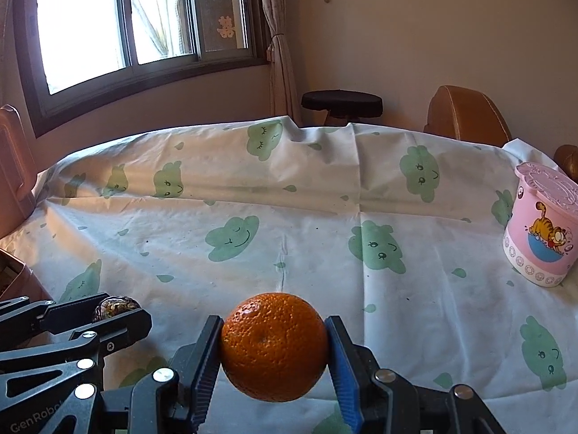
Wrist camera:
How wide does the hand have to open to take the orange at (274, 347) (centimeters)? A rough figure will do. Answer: 4 centimeters
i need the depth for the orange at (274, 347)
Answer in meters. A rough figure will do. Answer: 0.09 meters
